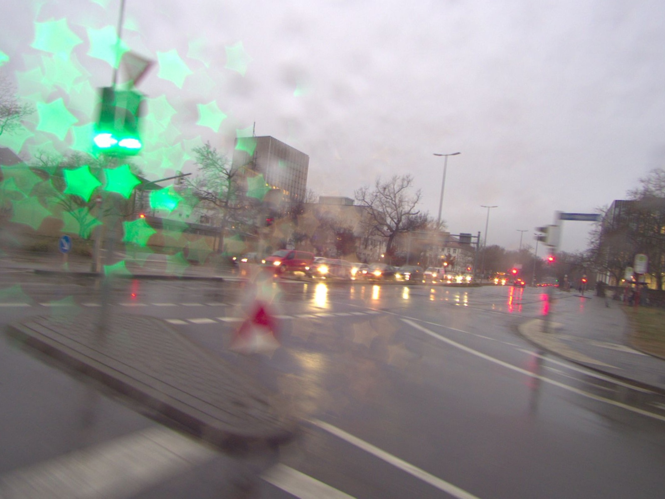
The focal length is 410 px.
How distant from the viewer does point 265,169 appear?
48782mm

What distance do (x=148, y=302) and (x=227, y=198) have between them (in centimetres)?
3764

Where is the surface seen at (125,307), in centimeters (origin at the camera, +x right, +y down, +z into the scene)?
(-411, 112, 799)

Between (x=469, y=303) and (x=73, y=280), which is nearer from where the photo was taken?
(x=73, y=280)

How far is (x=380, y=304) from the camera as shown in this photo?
14.6 meters

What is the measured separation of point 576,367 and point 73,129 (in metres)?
9.99

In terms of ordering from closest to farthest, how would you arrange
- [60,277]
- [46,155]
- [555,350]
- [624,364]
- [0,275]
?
1. [624,364]
2. [555,350]
3. [0,275]
4. [60,277]
5. [46,155]

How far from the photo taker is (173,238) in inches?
2085

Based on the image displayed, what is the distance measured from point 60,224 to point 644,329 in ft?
152

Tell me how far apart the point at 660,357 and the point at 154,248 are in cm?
4338

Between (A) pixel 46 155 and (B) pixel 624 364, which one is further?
(A) pixel 46 155

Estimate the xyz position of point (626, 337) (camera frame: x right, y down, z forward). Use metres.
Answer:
(9.26, 2.68, 13.18)

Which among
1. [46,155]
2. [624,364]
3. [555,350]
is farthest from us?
[46,155]

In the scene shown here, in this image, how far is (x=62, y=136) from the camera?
5.40 metres

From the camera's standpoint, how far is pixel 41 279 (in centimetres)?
1272

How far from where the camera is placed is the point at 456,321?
12.5 m

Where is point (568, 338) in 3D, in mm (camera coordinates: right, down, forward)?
(6673, 2438, 11799)

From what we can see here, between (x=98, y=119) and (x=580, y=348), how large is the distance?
11542 mm

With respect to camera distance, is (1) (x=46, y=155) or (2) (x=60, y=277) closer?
(2) (x=60, y=277)

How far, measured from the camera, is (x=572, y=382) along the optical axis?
7340 millimetres

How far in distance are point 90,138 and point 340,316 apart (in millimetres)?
6776

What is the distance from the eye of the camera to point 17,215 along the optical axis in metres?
37.6

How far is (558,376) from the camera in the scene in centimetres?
761
